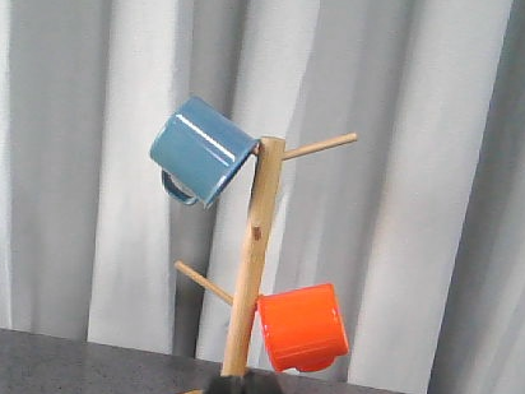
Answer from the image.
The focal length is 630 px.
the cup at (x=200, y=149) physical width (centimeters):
7
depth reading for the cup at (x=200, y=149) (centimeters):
50
